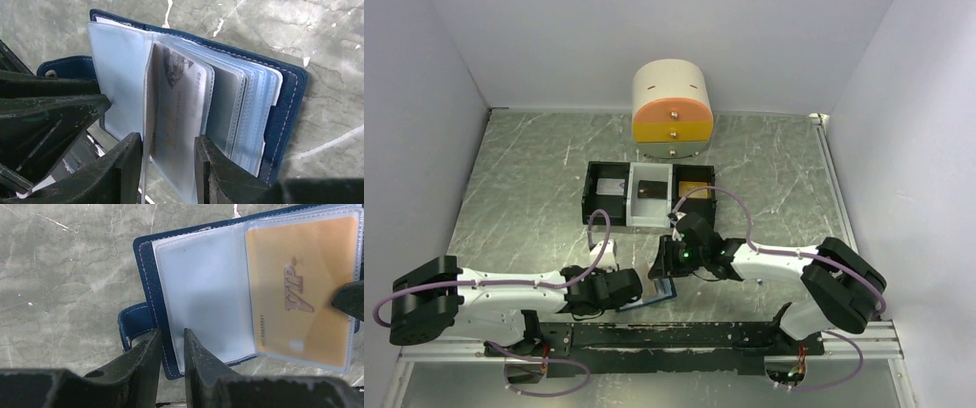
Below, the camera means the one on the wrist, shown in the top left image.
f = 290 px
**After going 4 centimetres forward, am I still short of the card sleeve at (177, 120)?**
no

